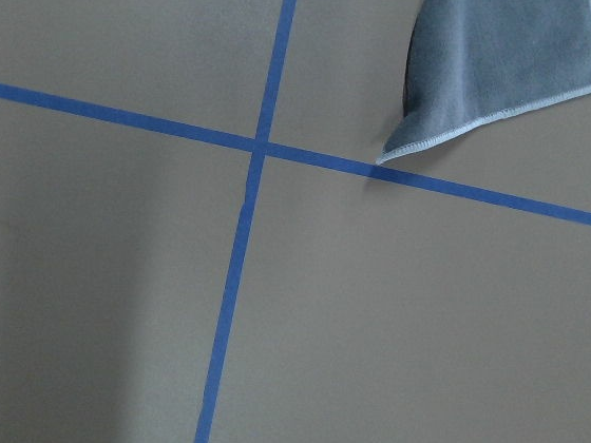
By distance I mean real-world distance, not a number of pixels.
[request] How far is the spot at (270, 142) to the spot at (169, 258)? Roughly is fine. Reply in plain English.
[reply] Approximately 11cm.
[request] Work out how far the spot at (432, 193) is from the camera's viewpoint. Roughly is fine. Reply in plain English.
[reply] Estimated at 39cm.
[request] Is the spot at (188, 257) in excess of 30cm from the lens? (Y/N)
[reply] Y
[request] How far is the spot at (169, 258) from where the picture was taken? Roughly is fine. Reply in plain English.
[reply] 35cm, roughly.
